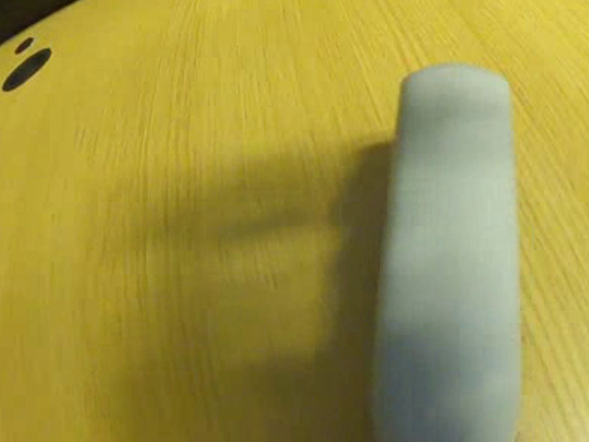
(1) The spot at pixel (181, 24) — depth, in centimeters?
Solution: 31.9 centimeters
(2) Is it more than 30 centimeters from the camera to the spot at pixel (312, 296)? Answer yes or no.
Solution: no
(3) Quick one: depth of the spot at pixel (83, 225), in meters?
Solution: 0.252 meters
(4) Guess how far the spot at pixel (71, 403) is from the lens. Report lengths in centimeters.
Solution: 20.6 centimeters
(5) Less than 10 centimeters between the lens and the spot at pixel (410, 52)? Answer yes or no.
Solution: no
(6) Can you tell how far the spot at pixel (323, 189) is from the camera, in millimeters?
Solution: 212 millimeters
